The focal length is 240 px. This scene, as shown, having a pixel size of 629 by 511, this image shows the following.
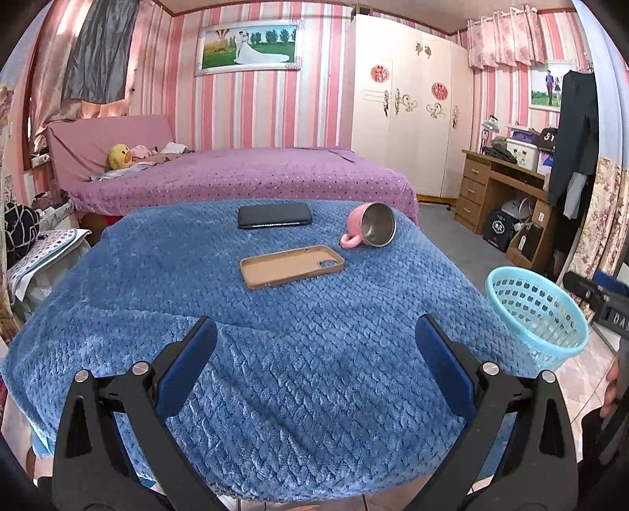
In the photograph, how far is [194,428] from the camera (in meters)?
0.138

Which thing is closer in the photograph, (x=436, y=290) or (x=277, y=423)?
(x=277, y=423)

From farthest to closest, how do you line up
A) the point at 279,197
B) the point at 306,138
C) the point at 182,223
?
1. the point at 306,138
2. the point at 279,197
3. the point at 182,223

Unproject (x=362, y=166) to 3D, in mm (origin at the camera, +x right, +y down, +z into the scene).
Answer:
(288, -501, 1381)

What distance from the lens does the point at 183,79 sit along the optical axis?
217.8 cm

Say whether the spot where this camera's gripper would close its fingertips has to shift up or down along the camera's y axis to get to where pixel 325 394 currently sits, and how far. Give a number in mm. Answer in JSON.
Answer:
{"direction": "down", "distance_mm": 89}

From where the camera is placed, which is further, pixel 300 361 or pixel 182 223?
pixel 182 223

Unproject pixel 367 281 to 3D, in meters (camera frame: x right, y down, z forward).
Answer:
(0.075, 0.044, 0.336)

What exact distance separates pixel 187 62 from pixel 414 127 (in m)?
2.910

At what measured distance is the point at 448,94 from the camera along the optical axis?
81.86 inches

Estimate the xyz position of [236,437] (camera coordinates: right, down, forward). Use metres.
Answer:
(-0.060, 0.144, 0.138)

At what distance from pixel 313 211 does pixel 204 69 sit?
302.7 cm

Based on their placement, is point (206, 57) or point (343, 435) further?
point (206, 57)

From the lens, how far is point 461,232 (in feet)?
6.232

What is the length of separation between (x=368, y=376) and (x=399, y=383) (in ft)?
0.102

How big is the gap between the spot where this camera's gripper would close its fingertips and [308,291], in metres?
0.180

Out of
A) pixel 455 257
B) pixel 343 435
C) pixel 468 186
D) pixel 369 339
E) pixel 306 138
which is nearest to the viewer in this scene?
pixel 343 435

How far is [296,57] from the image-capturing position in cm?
225.5

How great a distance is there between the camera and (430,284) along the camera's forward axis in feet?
1.068

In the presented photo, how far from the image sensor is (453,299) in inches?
11.41

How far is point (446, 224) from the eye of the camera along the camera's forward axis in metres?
2.045

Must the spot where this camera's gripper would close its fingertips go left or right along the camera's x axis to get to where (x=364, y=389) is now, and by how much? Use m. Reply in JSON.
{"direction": "right", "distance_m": 0.045}

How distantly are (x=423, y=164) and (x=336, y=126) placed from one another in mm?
1162

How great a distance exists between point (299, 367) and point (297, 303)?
3.72 inches

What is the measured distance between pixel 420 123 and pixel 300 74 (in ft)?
5.038

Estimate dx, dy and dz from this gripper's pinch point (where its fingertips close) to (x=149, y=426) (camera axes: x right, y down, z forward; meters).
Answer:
(-0.041, 0.010, -0.093)

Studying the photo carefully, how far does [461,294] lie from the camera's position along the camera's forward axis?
11.84 inches
